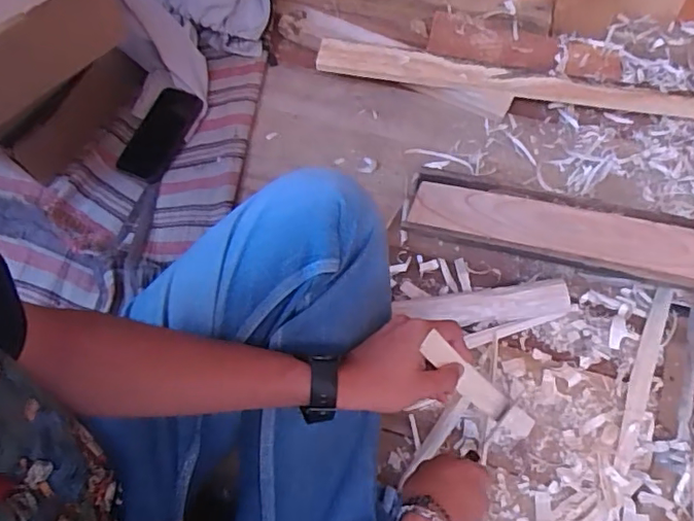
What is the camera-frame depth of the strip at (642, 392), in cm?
68.6
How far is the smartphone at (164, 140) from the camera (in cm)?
86.6
